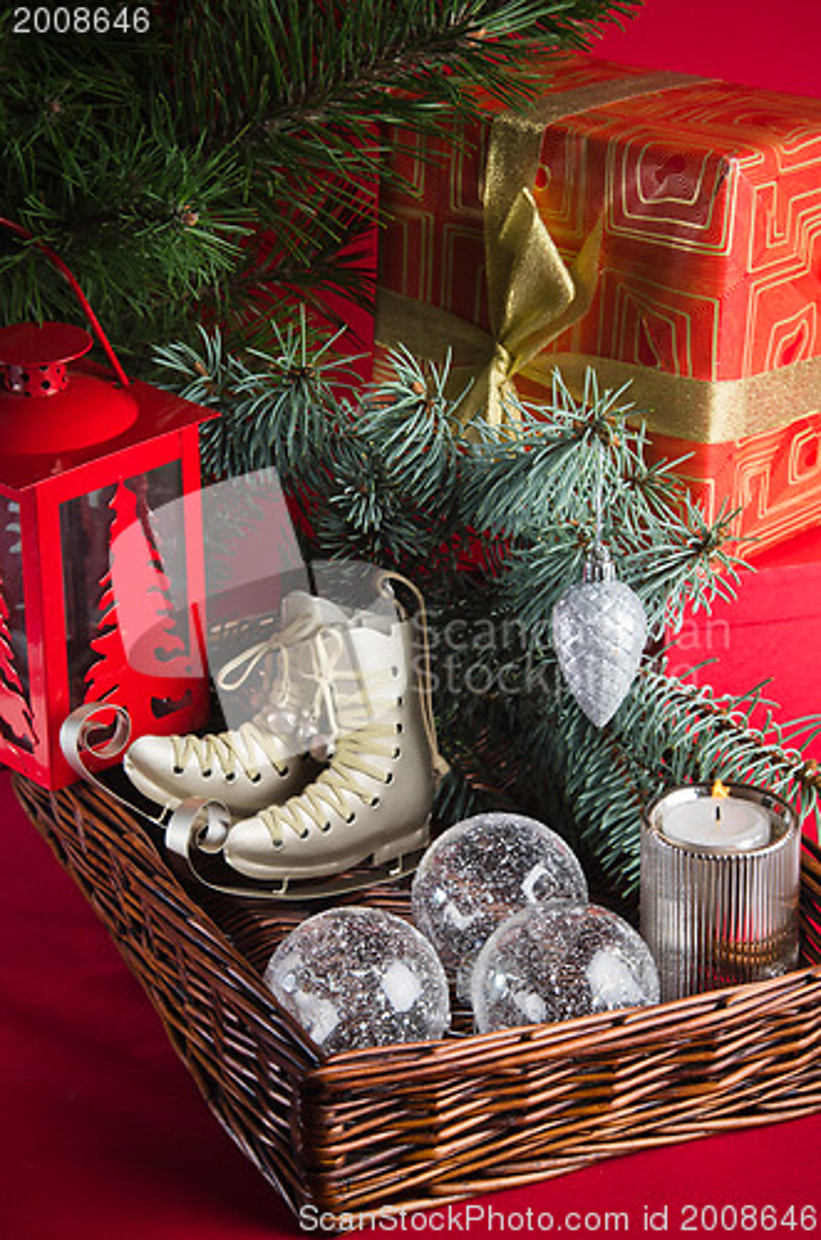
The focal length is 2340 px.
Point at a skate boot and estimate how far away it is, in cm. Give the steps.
Pixel: (355, 772)
Edge pixels: (284, 894), (412, 623)
Span in the image = sqrt((412 - 284)**2 + (894 - 623)**2) = 300 px
Actual span ~ 11.3 cm
Depth = focal length * actual span / span in the image = 2340 * 11.3 / 300 = 88.1 cm
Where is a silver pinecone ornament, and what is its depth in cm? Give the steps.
Pixel: (599, 638)
Edge pixels: (599, 546), (599, 725)
Span in the image = 725 - 546 = 179 px
Actual span ~ 6.4 cm
Depth = focal length * actual span / span in the image = 2340 * 6.4 / 179 = 83.7 cm
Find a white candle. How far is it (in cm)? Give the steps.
Pixel: (718, 824)
Edge pixels: (661, 819), (770, 827)
Span in the image = sqrt((770 - 661)**2 + (827 - 819)**2) = 109 px
Actual span ~ 3.8 cm
Depth = focal length * actual span / span in the image = 2340 * 3.8 / 109 = 81.6 cm
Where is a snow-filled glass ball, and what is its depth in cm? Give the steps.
Pixel: (360, 980)
Edge pixels: (271, 958), (447, 1003)
Span in the image = sqrt((447 - 271)**2 + (1003 - 958)**2) = 182 px
Actual span ~ 6.0 cm
Depth = focal length * actual span / span in the image = 2340 * 6.0 / 182 = 77.1 cm
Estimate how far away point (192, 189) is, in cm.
89.3
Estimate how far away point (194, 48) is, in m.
0.961
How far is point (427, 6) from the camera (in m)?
0.916
